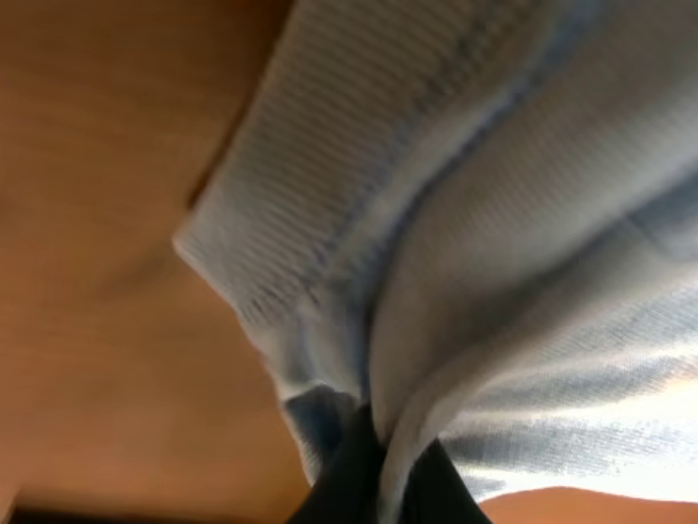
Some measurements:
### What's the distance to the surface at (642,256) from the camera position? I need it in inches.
2.6 inches

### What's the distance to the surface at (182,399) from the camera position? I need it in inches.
5.0 inches

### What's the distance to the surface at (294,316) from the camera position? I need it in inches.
3.4 inches

